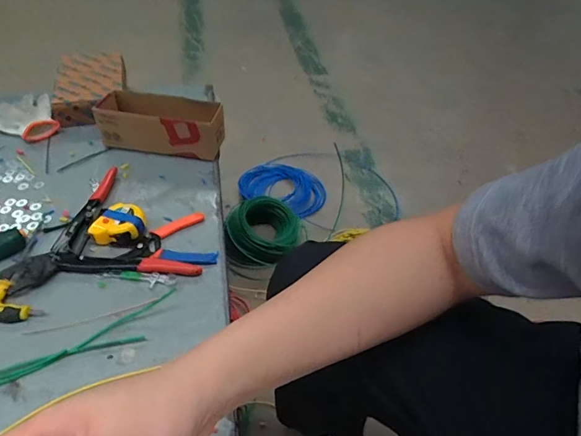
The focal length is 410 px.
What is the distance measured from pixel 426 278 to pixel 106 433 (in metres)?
0.271

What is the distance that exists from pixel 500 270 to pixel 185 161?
2.045 feet

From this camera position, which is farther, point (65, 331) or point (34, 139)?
point (34, 139)

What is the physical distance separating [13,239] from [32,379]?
232mm

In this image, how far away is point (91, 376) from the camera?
1.629ft

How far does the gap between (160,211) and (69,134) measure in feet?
1.081

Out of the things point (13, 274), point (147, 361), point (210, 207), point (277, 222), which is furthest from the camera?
point (277, 222)

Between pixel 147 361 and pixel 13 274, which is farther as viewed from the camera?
pixel 13 274

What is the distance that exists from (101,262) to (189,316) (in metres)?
0.160

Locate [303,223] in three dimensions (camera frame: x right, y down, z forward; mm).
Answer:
(41, 19, 1338)

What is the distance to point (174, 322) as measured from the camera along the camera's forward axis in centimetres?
54.8

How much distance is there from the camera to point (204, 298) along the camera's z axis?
1.890 ft

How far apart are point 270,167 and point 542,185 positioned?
1237 millimetres

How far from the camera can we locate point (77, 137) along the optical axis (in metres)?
0.855

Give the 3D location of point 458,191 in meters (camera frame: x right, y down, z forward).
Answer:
(0.663, -0.104, 1.617)

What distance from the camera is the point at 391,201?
1.503 meters

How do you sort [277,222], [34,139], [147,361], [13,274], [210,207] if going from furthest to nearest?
[277,222]
[34,139]
[210,207]
[13,274]
[147,361]

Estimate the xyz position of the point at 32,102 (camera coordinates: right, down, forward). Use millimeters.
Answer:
(-567, -254, 902)

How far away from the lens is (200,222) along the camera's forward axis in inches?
26.92

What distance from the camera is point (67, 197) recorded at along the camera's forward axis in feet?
2.355

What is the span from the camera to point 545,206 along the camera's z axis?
0.313 metres

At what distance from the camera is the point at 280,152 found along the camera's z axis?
2.067 meters

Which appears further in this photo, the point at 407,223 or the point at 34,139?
the point at 34,139
